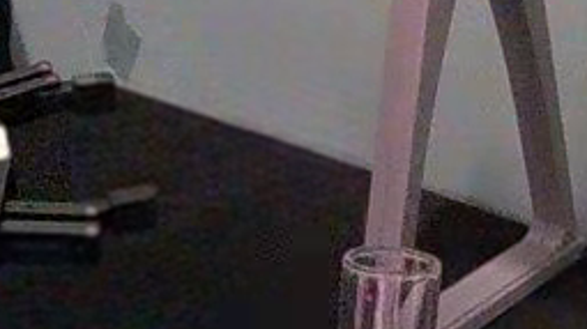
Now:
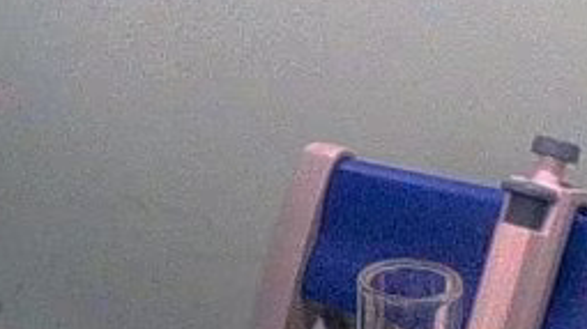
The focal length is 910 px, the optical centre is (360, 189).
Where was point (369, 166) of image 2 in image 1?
out of view
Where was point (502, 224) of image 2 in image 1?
out of view
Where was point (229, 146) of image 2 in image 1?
out of view
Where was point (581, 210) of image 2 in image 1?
out of view
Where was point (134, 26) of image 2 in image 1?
out of view
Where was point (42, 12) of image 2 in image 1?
out of view
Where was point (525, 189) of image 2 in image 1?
out of view
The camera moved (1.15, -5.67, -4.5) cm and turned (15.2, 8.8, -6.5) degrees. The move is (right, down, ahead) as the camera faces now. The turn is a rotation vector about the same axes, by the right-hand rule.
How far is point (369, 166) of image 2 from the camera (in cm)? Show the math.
Same point in image 1: out of view, so can't triangulate
Depth by eye ≈ 42.3 cm
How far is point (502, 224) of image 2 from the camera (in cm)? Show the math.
Same point in image 1: out of view, so can't triangulate
Depth by eye ≈ 33.5 cm
